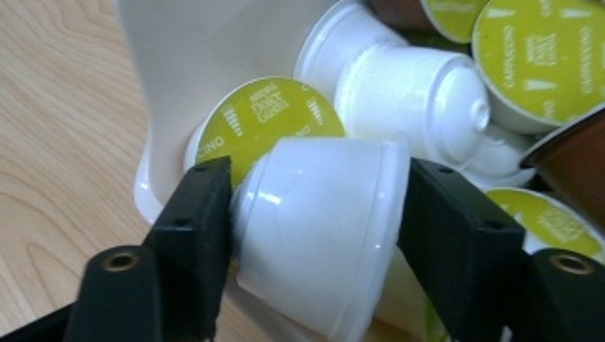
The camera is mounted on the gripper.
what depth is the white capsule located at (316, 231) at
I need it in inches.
Approx. 3.1in.
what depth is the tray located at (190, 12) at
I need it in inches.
Approx. 4.2in.
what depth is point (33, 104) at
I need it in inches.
Approx. 8.4in.
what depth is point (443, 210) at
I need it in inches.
Approx. 3.1in.
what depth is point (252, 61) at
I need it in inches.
Approx. 5.3in.
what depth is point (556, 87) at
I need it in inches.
Approx. 5.0in.
